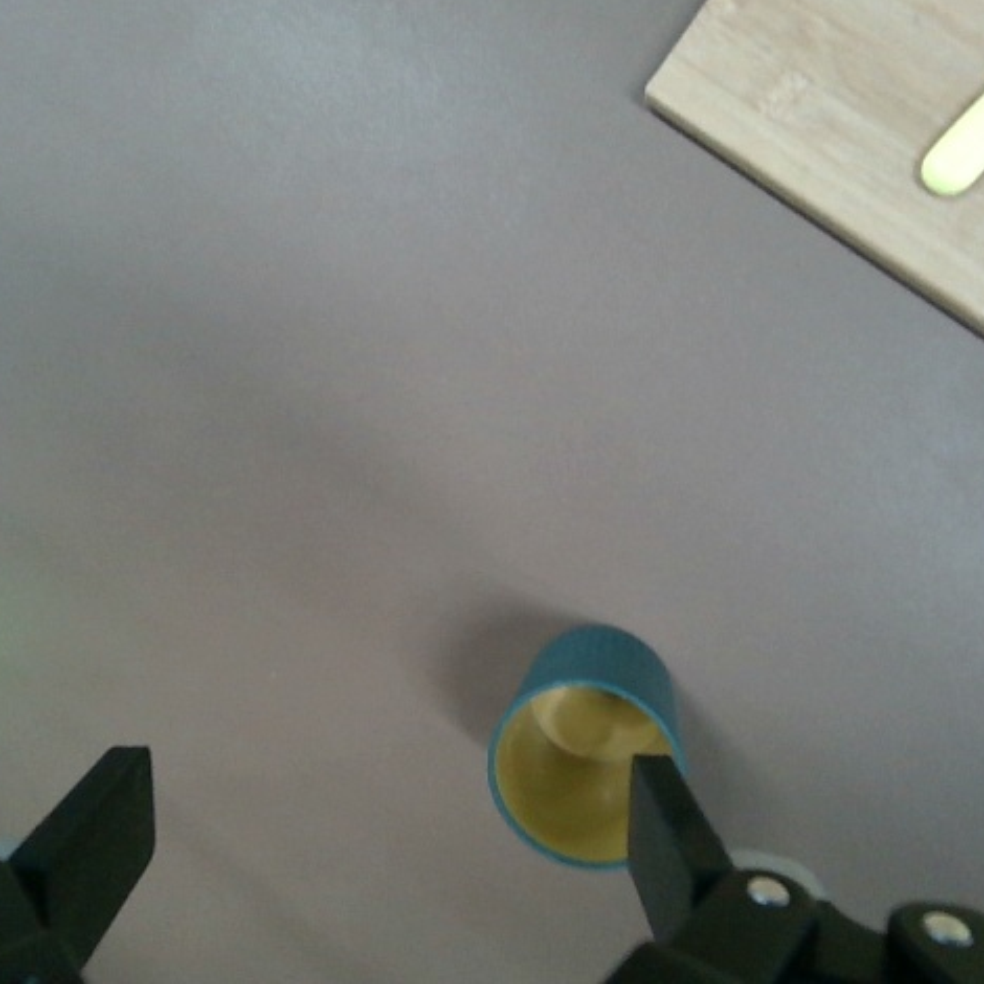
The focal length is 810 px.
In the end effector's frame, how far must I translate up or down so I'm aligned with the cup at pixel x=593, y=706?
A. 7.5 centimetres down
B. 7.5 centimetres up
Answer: A
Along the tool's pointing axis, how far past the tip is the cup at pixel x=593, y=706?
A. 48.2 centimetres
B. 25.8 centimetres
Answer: B
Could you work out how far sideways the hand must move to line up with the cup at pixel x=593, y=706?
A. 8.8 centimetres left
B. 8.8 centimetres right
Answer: B
